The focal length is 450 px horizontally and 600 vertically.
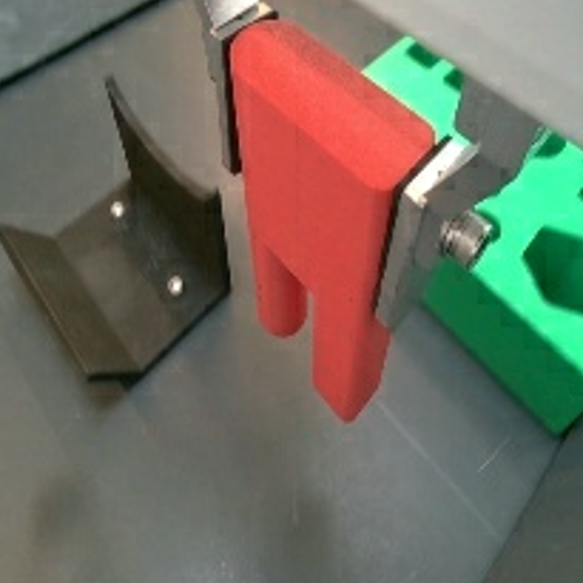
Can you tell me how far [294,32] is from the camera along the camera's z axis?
129mm

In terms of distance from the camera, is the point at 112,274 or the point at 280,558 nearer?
the point at 280,558

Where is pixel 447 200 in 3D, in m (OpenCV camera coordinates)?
(0.035, -0.015, 0.099)

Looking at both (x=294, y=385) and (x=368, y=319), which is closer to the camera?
(x=368, y=319)

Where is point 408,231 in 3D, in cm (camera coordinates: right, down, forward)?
(2.8, -1.1, 10.6)

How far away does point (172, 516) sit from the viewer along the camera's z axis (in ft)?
0.819

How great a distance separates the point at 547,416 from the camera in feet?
0.892

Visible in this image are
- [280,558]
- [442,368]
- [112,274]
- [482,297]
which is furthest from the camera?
[112,274]

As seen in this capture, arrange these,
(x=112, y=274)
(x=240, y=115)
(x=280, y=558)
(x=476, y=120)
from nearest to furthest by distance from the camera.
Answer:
(x=476, y=120) < (x=240, y=115) < (x=280, y=558) < (x=112, y=274)

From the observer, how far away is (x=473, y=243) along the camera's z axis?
0.100m

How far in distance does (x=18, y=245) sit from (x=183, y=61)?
8.92 inches

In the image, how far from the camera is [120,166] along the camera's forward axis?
14.85 inches

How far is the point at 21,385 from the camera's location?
284 millimetres

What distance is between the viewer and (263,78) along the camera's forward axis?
0.123m

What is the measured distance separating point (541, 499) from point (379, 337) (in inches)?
6.37

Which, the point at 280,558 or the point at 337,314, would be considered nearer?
the point at 337,314

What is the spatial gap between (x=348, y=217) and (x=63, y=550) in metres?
0.223

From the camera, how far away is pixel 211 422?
0.276m

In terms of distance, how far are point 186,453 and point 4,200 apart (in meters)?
0.231

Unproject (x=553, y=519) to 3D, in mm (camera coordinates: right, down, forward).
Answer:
(139, 91, 233)

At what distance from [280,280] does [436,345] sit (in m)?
0.167

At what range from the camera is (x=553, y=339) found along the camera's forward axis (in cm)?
24.8

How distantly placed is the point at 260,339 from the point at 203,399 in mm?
49
